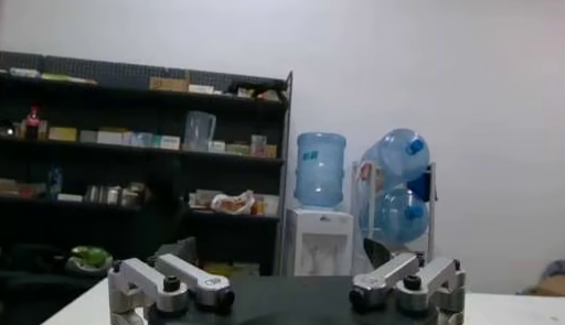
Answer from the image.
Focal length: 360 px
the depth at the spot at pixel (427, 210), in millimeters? Looks like 1948 mm.
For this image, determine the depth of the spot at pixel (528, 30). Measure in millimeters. Its depth is about 2508 mm.
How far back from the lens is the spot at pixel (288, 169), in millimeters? 2183 mm or so.
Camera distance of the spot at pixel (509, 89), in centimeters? Roughly 246.8 cm from the viewpoint.
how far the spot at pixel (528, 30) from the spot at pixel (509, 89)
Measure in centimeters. It comes to 44.0 cm.
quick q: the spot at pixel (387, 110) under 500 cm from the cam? yes
